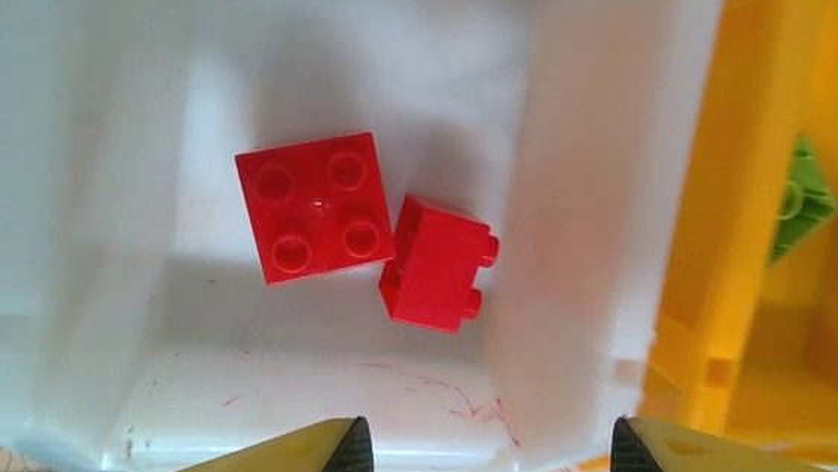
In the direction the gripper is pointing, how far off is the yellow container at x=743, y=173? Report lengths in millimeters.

48 mm

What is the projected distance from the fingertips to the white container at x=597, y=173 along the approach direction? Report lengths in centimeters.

5.5 cm

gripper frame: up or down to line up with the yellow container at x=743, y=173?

up

